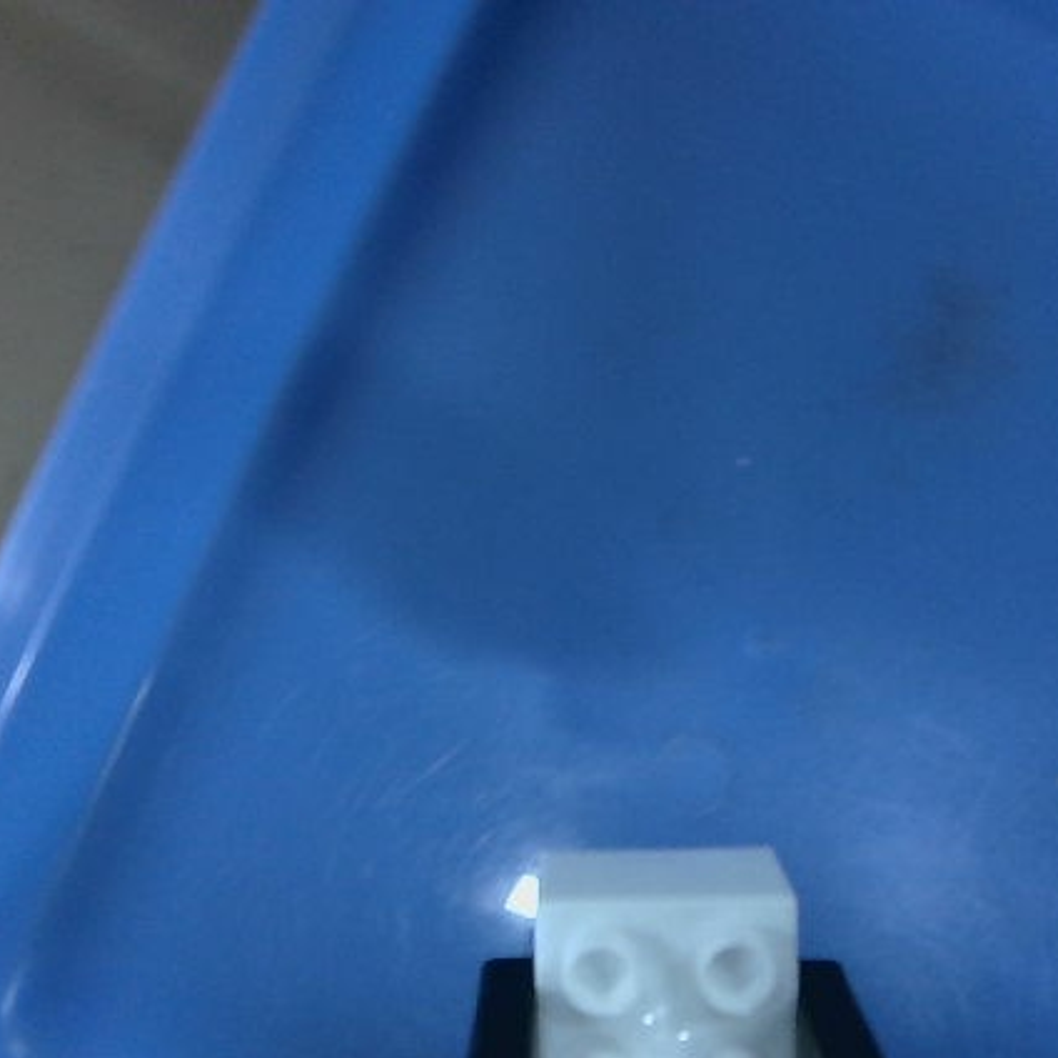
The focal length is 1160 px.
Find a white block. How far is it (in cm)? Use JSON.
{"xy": [667, 949], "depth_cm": 14.7}
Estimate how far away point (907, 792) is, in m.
0.22
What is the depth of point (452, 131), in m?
0.20
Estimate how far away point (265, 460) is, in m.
0.21
